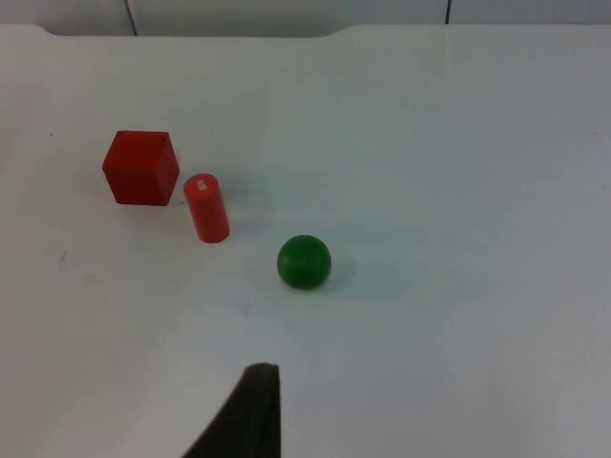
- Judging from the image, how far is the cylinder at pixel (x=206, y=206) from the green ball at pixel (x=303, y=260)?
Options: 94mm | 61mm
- 94mm
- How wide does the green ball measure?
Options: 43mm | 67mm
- 43mm
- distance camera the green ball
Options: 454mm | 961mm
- 454mm
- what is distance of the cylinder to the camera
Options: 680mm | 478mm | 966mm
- 478mm
